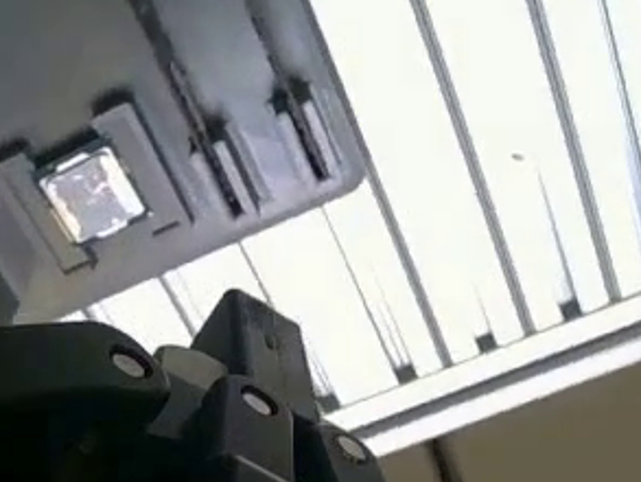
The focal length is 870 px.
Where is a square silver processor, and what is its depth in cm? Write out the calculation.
Pixel: (95, 198)
Edge pixels: (70, 156), (112, 233)
Span in pixels = √((112 - 70)² + (233 - 156)²) = 88 px
True span ≈ 3.4 cm
Depth = focal length · true span / span in pixels = 870 · 3.4 / 88 = 33.6 cm
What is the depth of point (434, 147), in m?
0.355
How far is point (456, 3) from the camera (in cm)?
32.5
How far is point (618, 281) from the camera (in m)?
0.384
